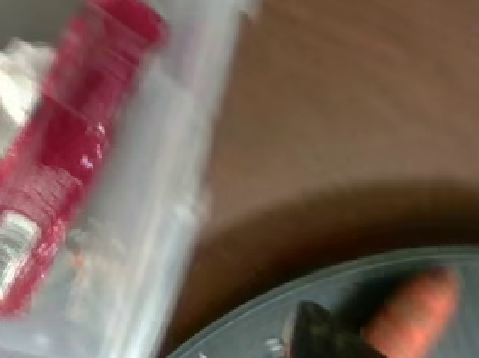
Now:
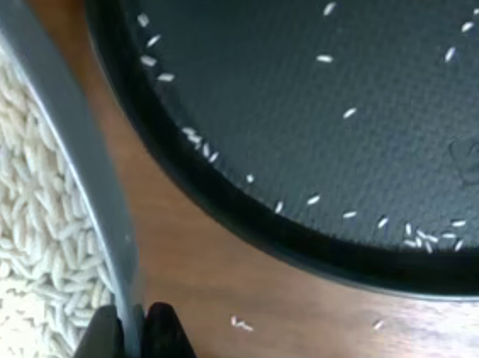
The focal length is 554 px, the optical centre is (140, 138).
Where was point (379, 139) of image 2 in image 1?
out of view
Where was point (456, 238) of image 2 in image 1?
out of view
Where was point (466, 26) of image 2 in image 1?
out of view
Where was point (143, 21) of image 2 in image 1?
out of view
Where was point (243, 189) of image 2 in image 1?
out of view
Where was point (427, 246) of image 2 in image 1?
out of view
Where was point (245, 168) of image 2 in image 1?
out of view
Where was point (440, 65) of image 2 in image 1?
out of view
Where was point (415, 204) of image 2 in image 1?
out of view
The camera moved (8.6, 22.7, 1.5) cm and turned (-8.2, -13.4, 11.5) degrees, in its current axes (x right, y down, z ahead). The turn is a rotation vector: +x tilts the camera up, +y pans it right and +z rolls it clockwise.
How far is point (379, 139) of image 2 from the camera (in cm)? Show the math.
Match in image 1: out of view, so can't triangulate
Depth ≈ 27.9 cm
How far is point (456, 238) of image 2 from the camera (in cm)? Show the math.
Match in image 1: out of view, so can't triangulate
Depth ≈ 29.3 cm
